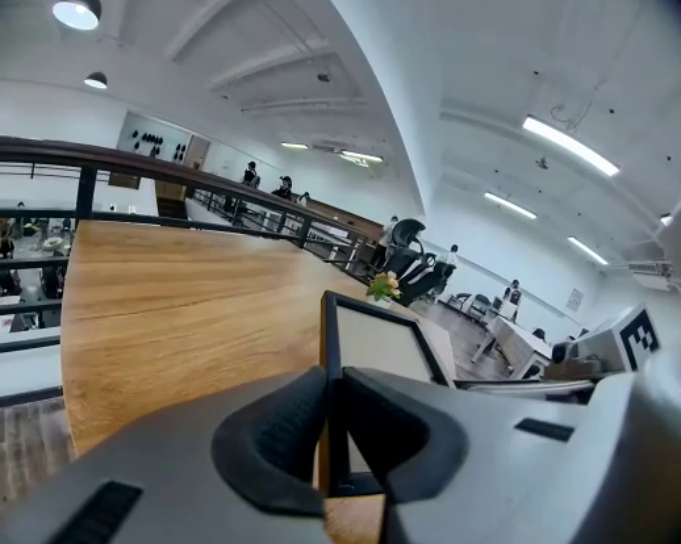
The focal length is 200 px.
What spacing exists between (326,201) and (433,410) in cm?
609.8

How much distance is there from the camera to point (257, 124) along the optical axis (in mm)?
4916

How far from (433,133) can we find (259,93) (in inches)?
161.19

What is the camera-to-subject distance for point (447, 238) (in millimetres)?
4850

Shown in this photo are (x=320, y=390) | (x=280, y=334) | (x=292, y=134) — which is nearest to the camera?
(x=320, y=390)

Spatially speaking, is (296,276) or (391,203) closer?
(296,276)

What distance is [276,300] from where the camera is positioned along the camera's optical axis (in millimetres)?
460

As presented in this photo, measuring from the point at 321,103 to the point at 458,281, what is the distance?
213.14 inches

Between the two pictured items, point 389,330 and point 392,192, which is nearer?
point 389,330

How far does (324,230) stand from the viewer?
2918mm

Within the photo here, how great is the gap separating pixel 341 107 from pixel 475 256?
15.546ft

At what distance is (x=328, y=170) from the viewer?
18.423 ft

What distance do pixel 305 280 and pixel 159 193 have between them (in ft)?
18.498

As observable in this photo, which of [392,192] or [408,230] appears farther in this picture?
[392,192]

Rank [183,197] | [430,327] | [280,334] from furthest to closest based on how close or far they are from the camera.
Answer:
1. [183,197]
2. [430,327]
3. [280,334]

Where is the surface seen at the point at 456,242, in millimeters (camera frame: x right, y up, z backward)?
(3029, 768, -4762)

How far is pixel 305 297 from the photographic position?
0.541m

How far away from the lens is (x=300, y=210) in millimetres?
1251

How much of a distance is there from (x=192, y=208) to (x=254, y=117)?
3.318m

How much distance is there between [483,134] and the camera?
261.0 cm

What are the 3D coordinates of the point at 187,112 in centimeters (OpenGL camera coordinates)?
(-377.1, 404.5, -332.8)

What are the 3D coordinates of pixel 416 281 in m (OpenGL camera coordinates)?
(0.721, -0.093, -1.833)

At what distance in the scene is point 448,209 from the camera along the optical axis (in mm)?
4771
